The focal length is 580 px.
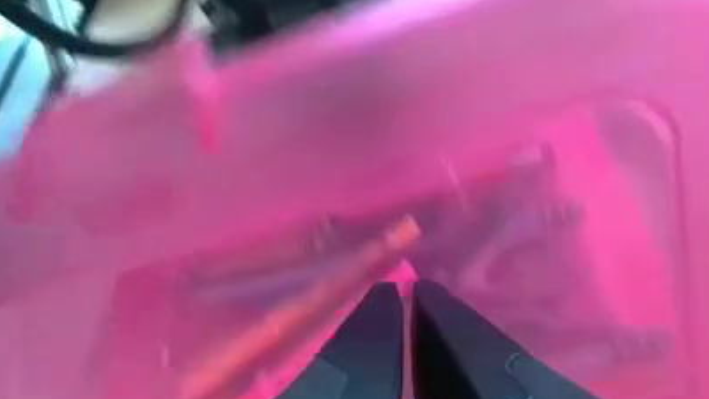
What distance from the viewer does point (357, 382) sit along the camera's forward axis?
0.066 metres

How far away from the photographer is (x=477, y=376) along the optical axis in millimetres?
67

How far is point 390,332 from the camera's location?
0.265ft

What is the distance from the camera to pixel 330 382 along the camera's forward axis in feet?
0.217

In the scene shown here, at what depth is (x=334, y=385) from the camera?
2.58 inches
